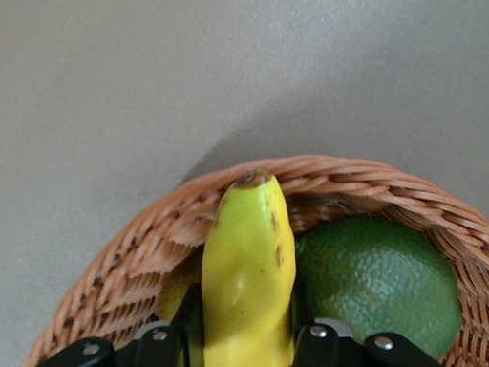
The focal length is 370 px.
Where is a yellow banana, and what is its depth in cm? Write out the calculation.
Location: (246, 261)
Endpoints: (201, 282), (293, 282)
Size in the image = 293 - 201 = 92 px
True size ~ 3.6 cm
Depth = focal length * true size / size in the image = 370 * 3.6 / 92 = 14.5 cm
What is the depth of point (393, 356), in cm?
10.2
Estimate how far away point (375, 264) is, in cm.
16.3
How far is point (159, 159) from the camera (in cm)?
22.3
